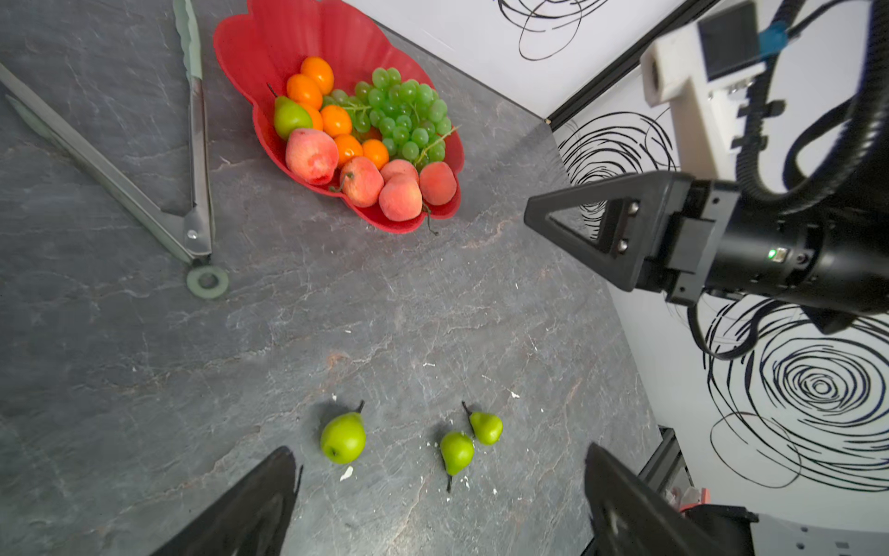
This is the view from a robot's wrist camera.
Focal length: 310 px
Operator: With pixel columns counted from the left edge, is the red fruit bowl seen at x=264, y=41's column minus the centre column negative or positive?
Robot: negative
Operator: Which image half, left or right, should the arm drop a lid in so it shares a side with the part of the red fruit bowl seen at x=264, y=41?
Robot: left
